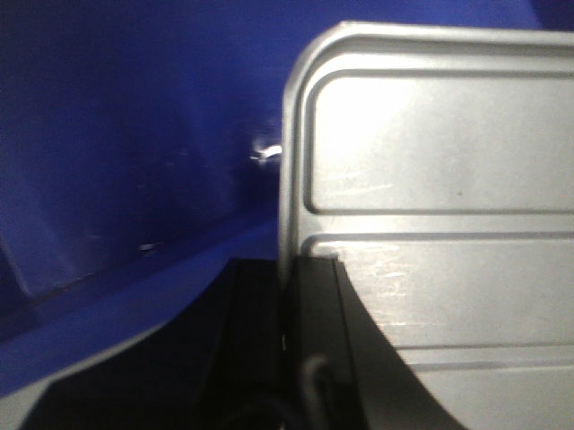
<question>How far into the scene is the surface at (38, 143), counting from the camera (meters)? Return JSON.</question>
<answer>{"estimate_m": 0.30}</answer>
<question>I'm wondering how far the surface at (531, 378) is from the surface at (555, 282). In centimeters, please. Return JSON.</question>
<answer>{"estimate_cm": 3}</answer>
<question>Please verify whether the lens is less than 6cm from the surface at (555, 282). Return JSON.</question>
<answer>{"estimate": false}</answer>
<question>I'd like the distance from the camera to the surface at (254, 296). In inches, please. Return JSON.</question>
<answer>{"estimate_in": 4}</answer>
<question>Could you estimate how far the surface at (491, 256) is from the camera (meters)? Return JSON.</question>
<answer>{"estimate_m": 0.14}</answer>
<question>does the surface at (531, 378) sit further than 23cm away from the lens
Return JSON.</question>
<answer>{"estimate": false}</answer>
